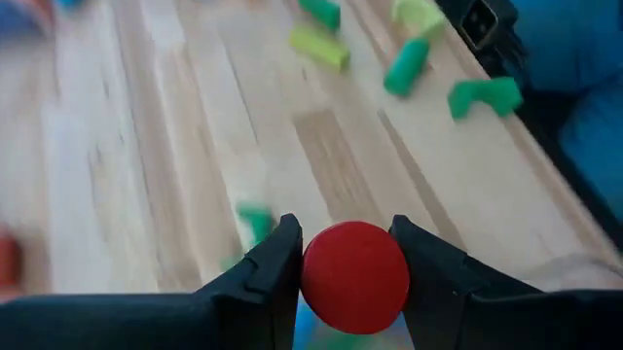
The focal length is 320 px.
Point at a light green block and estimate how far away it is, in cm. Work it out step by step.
Position in the image: (312, 43)
Edge pixels: (291, 33), (348, 59)
Apparent span = sqrt((348 - 291)^2 + (59 - 33)^2) = 63 px
True span: about 7.7 cm
Depth = focal length * true span / apparent span = 320 * 7.7 / 63 = 39.1 cm
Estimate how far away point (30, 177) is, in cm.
32.7
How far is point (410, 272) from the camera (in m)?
0.084
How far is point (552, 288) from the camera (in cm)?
27.5
